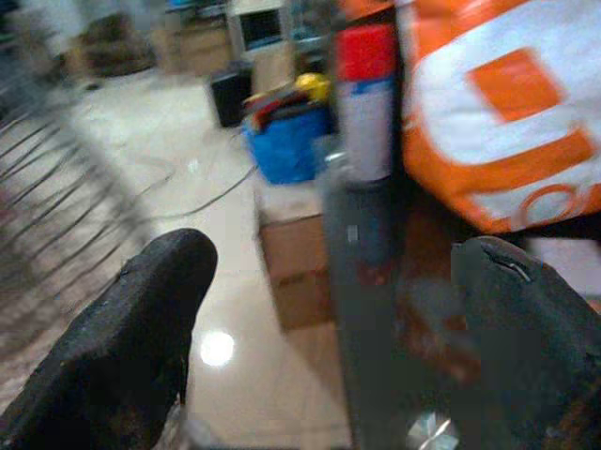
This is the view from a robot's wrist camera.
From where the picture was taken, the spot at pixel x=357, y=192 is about twenty inches away.
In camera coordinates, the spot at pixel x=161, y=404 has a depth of three inches.
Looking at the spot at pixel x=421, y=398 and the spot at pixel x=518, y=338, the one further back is the spot at pixel x=421, y=398.
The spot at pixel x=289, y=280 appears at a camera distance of thirty-eight inches.
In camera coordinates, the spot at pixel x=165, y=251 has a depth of three inches.
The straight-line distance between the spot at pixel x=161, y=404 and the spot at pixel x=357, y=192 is eighteen inches.
